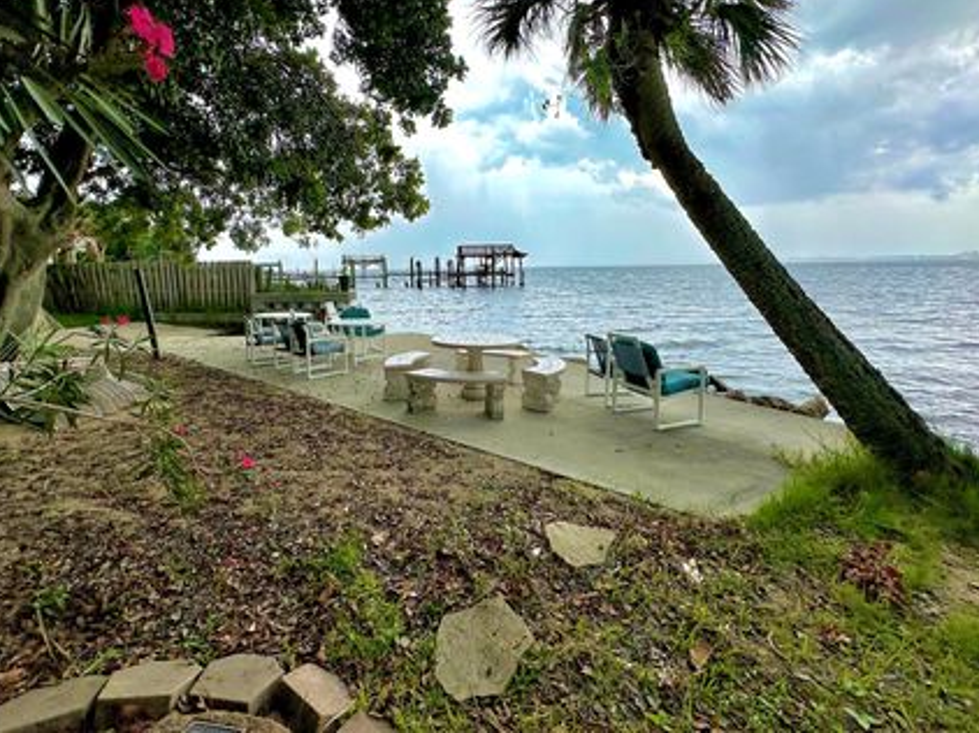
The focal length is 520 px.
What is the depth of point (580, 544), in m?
2.684
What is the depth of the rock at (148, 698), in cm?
167.9
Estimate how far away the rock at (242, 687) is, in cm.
175.3
